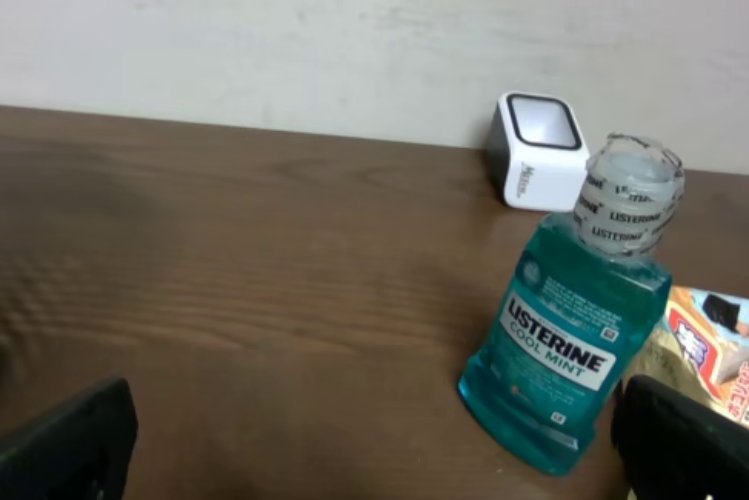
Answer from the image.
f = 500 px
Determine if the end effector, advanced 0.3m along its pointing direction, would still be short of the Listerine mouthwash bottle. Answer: no
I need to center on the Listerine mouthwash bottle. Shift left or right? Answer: right
